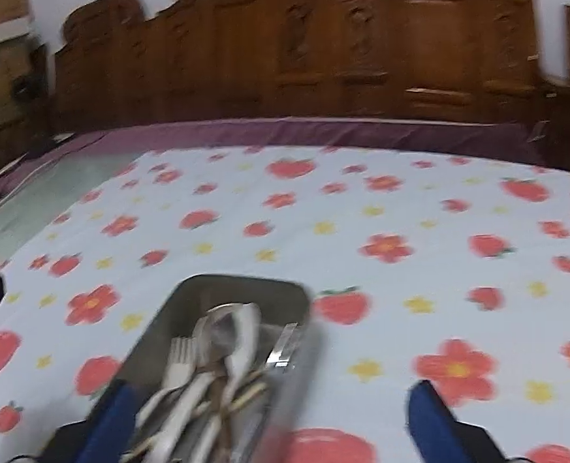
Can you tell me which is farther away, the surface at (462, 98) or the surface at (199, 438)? surface at (462, 98)
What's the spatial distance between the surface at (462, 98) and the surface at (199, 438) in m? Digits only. 1.253
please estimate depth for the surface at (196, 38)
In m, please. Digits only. 1.431
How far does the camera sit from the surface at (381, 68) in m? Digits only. 1.236
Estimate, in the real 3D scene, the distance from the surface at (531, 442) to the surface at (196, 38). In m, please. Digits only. 1.601
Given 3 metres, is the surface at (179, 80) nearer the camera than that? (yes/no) Yes
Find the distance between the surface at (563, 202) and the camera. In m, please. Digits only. 0.504
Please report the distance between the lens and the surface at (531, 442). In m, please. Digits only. 0.222
